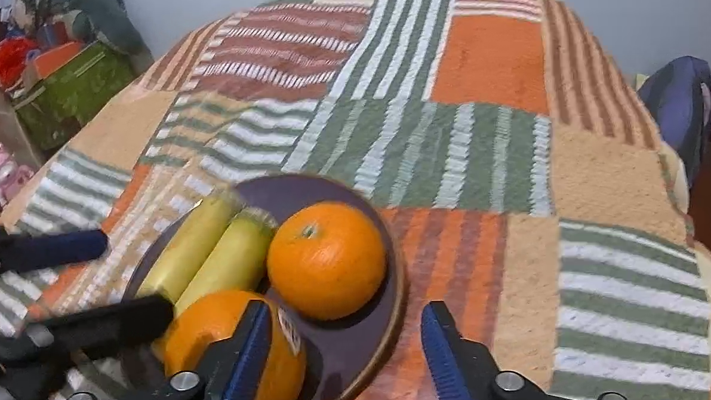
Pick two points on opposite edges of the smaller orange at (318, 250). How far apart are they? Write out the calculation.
True span ≈ 6.1 cm
Opposite edges: (287, 219), (368, 300)
Span in the image = sqrt((368 - 287)^2 + (300 - 219)^2) = 115 px
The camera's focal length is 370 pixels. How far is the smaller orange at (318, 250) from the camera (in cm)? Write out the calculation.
Distance from the camera = focal length * true span / span in the image = 370 * 6.1 / 115 = 19.6 cm
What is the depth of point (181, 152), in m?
0.359
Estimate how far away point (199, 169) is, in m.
0.314
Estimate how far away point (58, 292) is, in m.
0.271
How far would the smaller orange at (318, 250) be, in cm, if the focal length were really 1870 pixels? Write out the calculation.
Distance from the camera = focal length * true span / span in the image = 1870 * 6.1 / 115 = 99.2 cm
